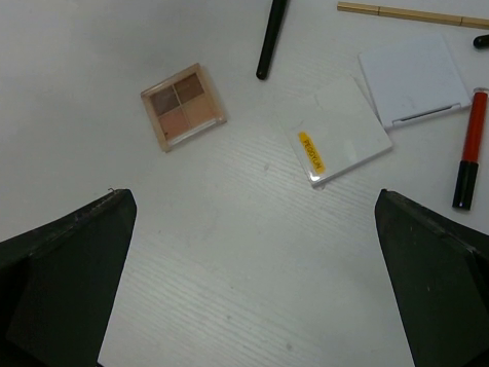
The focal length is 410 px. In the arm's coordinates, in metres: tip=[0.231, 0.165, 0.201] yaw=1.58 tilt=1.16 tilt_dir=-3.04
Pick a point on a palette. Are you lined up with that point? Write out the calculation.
Palette: at (184, 107)
Where the gripper would land if lowered straight down: (305, 236)
Error right in the image ≈ -0.112 m
Error up in the image ≈ 0.122 m
Image right, in the arm's axes = (cos(yaw), sin(yaw)) = (cos(1.58), sin(1.58)) = (-0.009, 1.000)
Image up, in the arm's axes = (-sin(yaw), cos(yaw)) = (-1.000, -0.009)
Move = error right × image right + error up × image up = -0.112 × (-0.009, 1.000) + 0.122 × (-1.000, -0.009) = (-0.121, -0.113) m
Target = tip + move = (0.231, 0.165) + (-0.121, -0.113) = (0.110, 0.052) m
Length of the move = √((-0.121)² + (-0.113)²) = 0.166 m
Lined up (within 0.02 m)? 0.166 ≥ 0.02, so no
